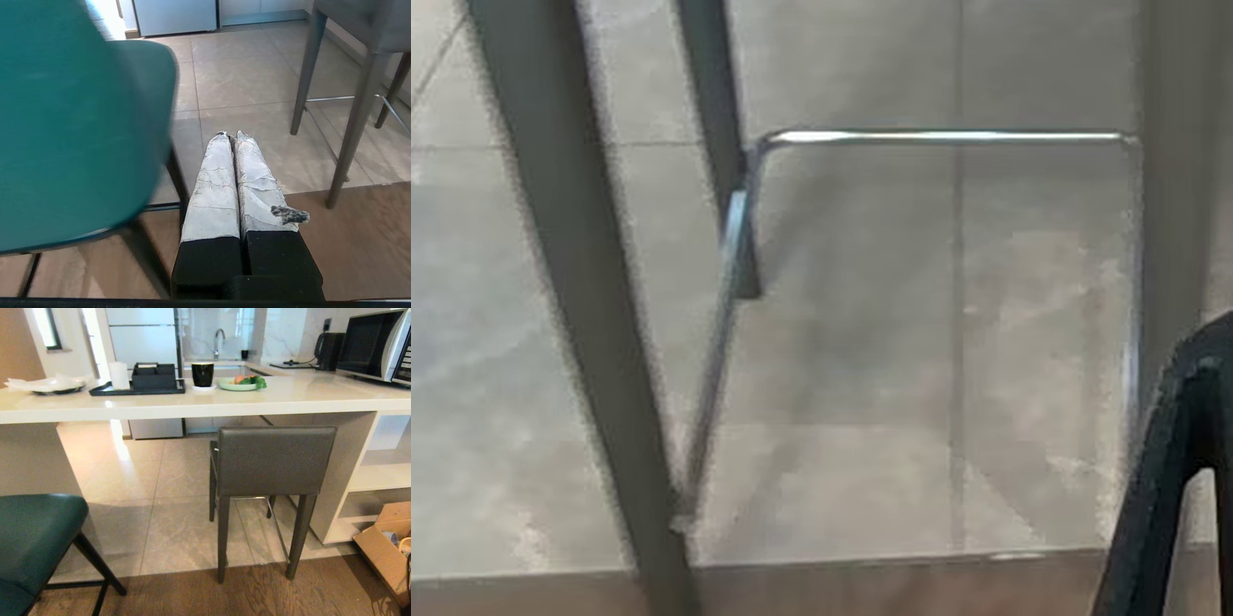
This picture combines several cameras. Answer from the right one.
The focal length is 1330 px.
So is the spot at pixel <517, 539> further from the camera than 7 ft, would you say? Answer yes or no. No
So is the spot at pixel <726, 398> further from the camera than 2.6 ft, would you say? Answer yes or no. Yes
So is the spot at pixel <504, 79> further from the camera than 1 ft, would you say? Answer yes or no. Yes
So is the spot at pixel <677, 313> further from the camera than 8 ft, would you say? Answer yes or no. No
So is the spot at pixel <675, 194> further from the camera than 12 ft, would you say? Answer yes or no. No
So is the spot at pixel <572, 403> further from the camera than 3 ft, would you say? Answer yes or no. Yes
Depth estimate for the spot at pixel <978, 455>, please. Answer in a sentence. It's roughly 3.7 ft from the lens.
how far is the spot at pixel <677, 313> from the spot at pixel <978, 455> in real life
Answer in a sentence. I get 1.2 ft.
